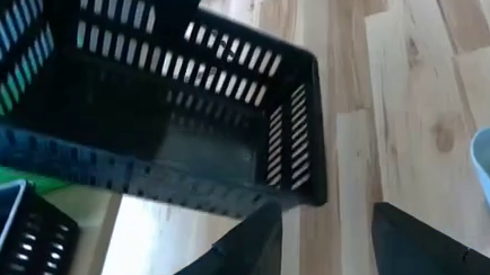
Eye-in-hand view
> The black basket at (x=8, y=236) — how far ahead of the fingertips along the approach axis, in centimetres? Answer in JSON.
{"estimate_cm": 10.4}
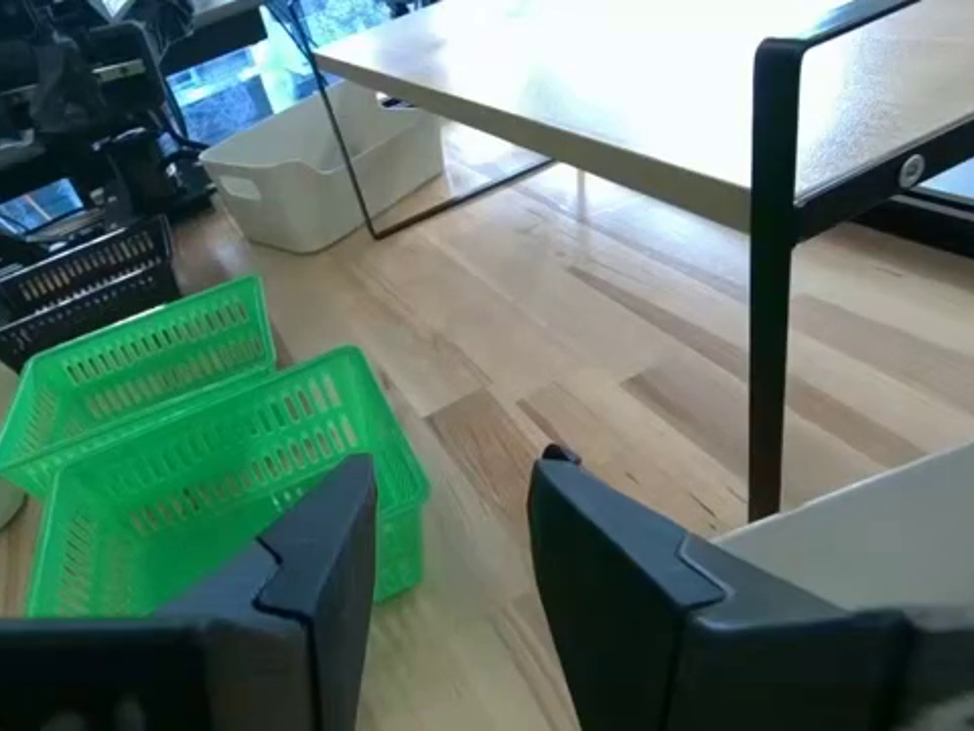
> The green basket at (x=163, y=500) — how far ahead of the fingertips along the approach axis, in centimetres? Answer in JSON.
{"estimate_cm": 18.6}
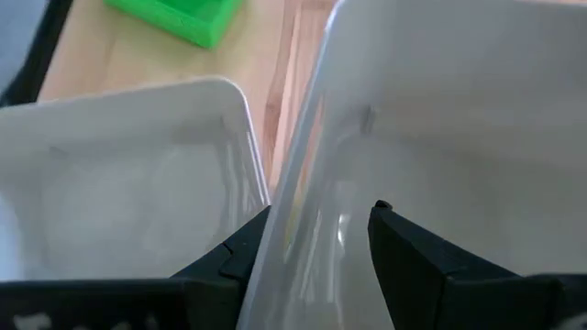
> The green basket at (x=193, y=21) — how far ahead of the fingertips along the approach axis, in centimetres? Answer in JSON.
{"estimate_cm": 19.7}
